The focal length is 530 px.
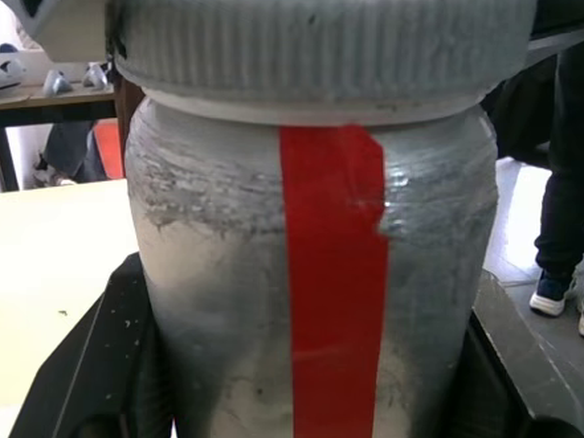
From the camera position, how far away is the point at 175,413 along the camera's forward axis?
0.075 meters

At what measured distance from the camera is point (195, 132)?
0.057 m

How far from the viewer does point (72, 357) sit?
0.206 feet

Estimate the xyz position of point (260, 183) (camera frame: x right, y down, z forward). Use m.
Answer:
(-0.003, -0.004, 0.055)

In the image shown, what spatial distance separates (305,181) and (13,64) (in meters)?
1.115

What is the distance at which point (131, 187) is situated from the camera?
6.3cm

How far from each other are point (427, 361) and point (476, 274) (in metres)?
0.012

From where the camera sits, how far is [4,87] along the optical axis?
3.240ft

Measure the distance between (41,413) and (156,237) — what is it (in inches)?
0.95

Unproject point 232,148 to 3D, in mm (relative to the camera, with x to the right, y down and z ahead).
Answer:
(-6, -7, 56)

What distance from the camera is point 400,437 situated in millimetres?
69

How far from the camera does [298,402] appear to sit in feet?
0.206

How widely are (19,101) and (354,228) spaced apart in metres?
1.049

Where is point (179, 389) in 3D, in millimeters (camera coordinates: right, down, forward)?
(-16, 24, 70)

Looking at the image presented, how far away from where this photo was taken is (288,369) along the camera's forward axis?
0.199ft

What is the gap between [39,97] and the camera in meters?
0.955

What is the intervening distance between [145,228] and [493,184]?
1.66 inches
